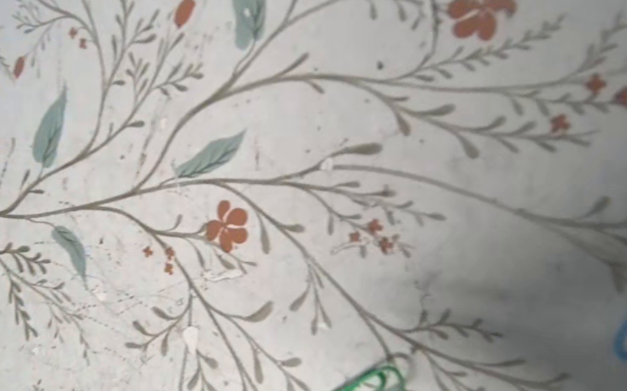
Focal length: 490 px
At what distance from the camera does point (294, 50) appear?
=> 152 millimeters
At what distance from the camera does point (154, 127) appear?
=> 173 millimeters
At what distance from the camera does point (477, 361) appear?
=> 127 millimeters
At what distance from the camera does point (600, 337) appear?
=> 117 millimeters
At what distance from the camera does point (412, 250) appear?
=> 135 millimeters
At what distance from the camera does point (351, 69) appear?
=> 145 millimeters
